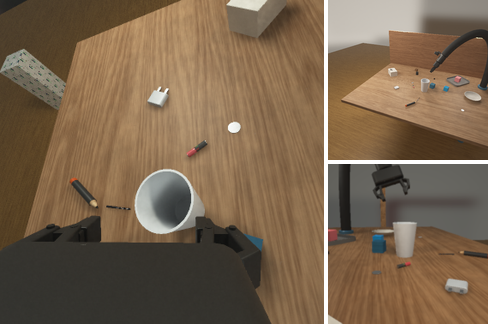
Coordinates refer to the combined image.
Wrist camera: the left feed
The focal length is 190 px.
Input: I want to know the distance between the gripper fingertips and the charger.
Output: Approximately 36.3cm.
Input: Looking at the gripper, is the coin off to its left or its right?
Output: Right.
Input: My fingers vs the battery: how far apart, left to right?
Output: Right 5.0cm.
